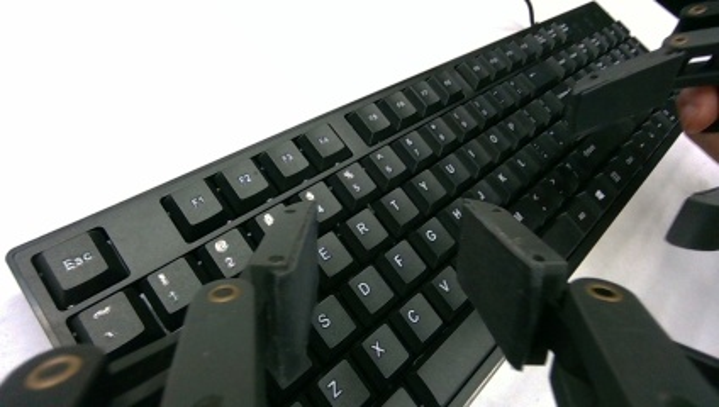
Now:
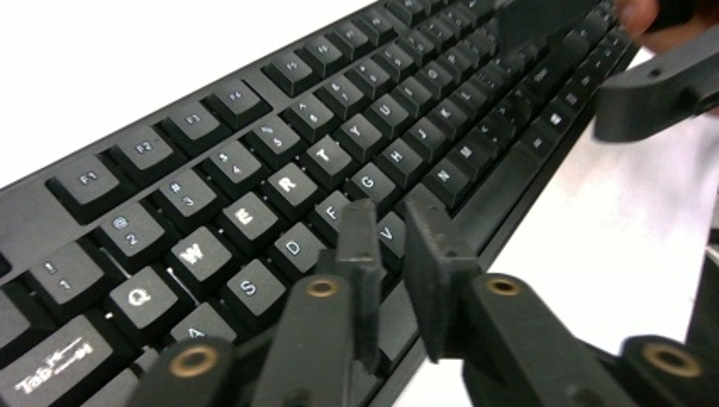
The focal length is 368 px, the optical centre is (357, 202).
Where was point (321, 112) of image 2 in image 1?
[395, 164]
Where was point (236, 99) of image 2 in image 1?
[324, 143]
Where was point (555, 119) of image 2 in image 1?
[599, 195]
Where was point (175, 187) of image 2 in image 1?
[268, 219]
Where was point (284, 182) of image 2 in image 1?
[359, 226]
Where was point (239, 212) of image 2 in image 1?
[320, 249]
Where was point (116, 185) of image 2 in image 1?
[220, 211]
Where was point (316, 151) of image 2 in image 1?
[389, 200]
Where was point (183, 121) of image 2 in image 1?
[279, 158]
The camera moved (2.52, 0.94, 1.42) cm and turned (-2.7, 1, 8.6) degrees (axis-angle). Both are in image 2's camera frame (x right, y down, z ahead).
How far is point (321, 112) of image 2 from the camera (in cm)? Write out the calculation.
Same point in image 1: (395, 164)
Lens distortion: small
Corrected for the turn = (395, 164) rotated by (2.7, -1, -8.6) degrees = (381, 142)
Parallax in x = 381 - 321 = 60 px
Pixels from centre = 381 - 357 = 24 px
Depth = (focal length * move right - pixels from centre * move ahead) / parallax = (368 * 2.52 - 24 * 1.42) / 60 = (927.36 - 34.08) / 60 = 893.28 / 60 = 14.9 cm
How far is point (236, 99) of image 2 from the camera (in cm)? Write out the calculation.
Same point in image 1: (324, 143)
Lens distortion: small
Corrected for the turn = (324, 143) rotated by (2.7, -1, -8.6) degrees = (307, 131)
Parallax in x = 307 - 236 = 71 px
Pixels from centre = 307 - 357 = -50 px
Depth = (focal length * move right - pixels from centre * move ahead) / parallax = (368 * 2.52 - (-50) * 1.42) / 71 = (927.36 - (-71)) / 71 = 998.36 / 71 = 14.1 cm
